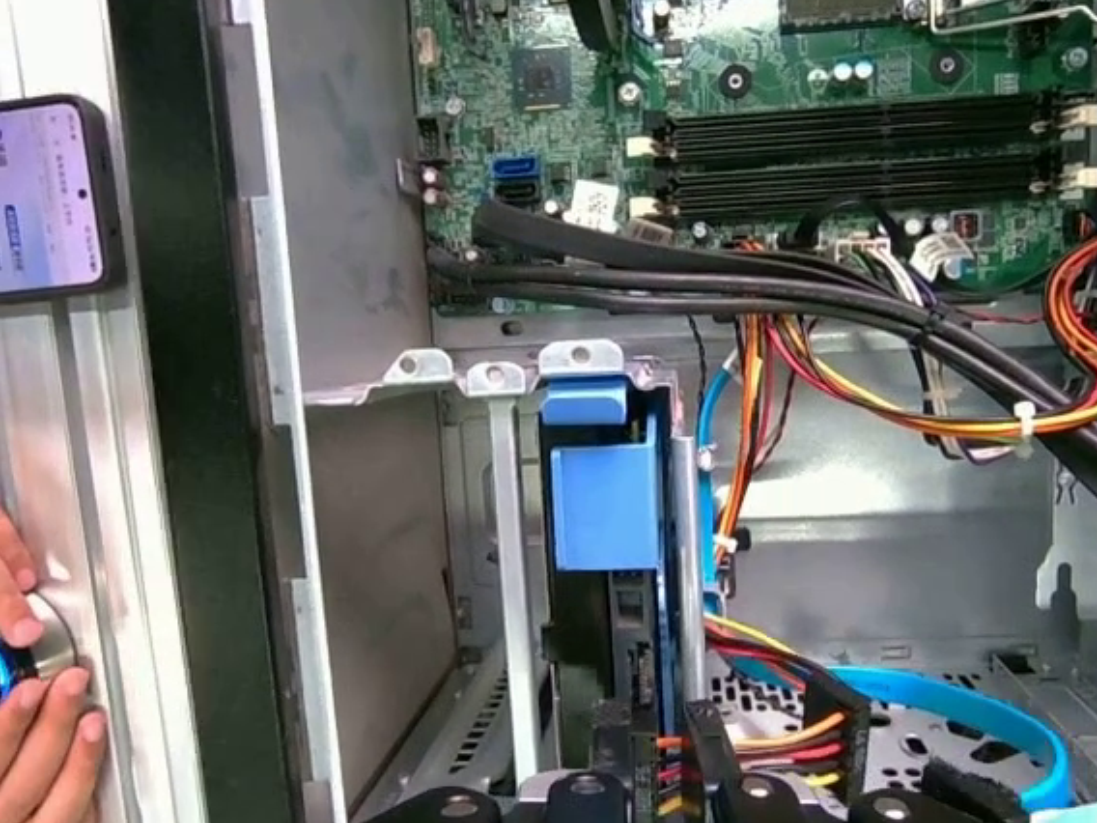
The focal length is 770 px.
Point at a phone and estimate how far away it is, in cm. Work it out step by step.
Location: (56, 207)
Edges: (45, 98), (59, 294)
Span in pixels = sqrt((59 - 45)**2 + (294 - 98)**2) = 196 px
True span ~ 7.9 cm
Depth = focal length * true span / span in pixels = 770 * 7.9 / 196 = 31.0 cm
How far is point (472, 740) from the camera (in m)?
0.236
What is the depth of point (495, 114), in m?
0.287
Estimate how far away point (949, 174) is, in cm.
27.1
